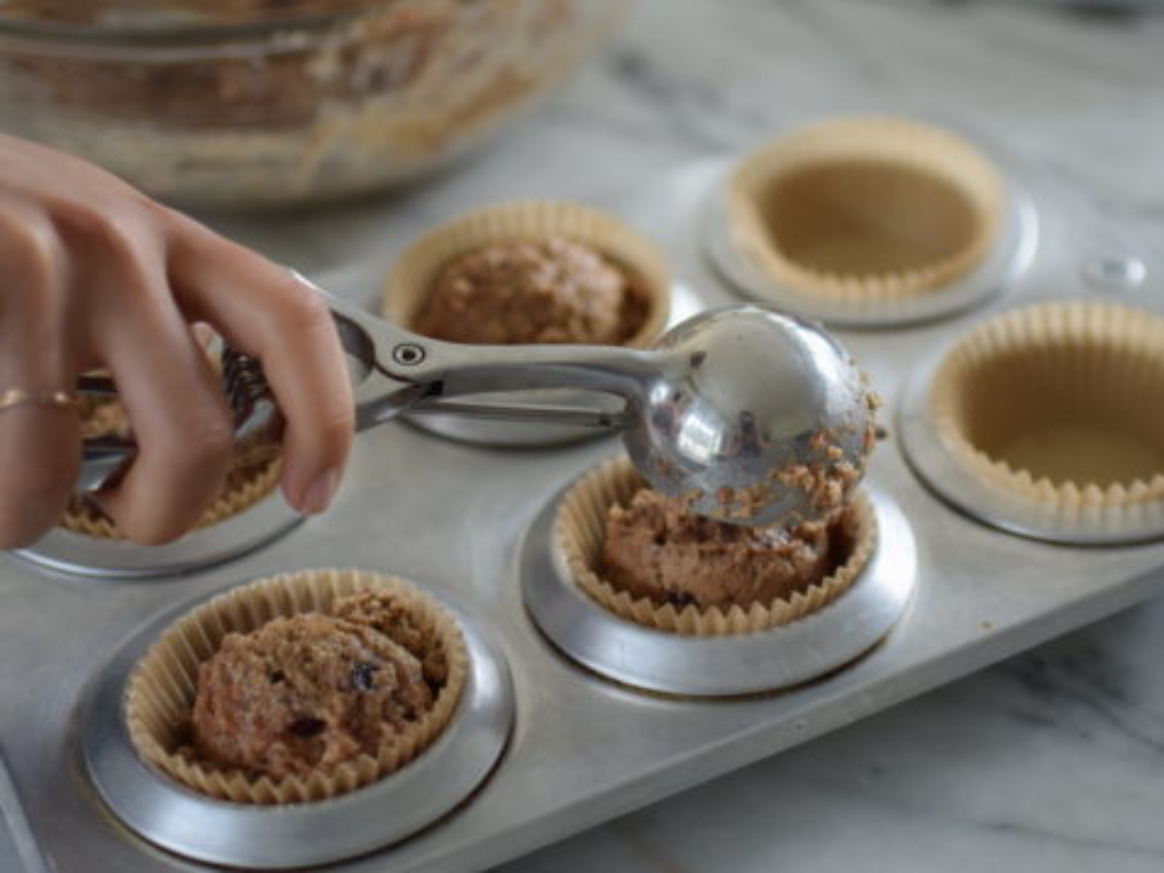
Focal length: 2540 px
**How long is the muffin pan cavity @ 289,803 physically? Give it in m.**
0.087 meters

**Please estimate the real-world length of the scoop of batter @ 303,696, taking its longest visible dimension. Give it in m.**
0.049 meters

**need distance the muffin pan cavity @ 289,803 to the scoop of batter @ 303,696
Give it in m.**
0.023 meters

